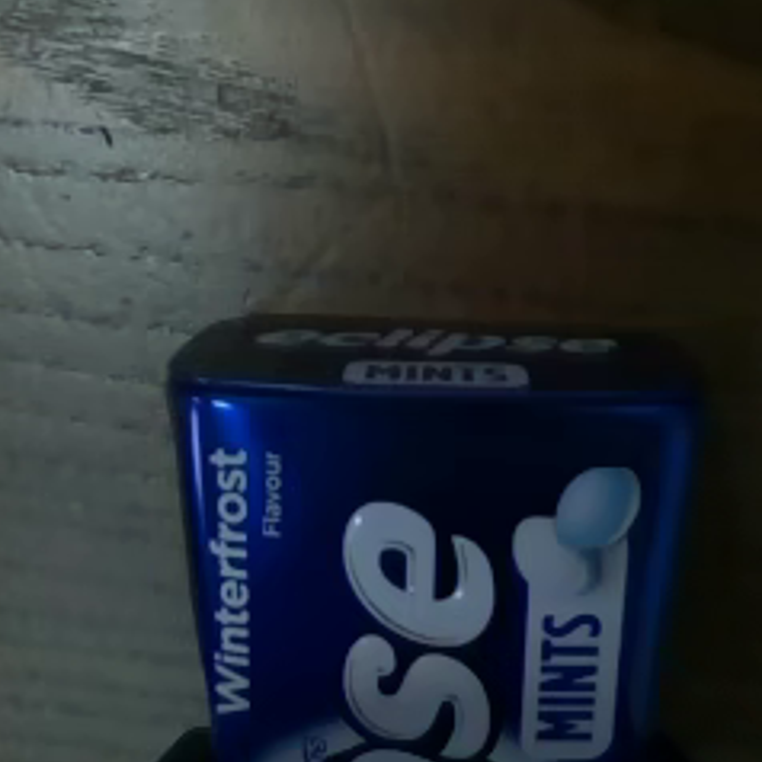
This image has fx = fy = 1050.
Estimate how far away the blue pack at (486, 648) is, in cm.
7.6
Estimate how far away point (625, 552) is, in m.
0.072
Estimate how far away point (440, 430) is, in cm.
7.0
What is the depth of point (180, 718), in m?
0.107
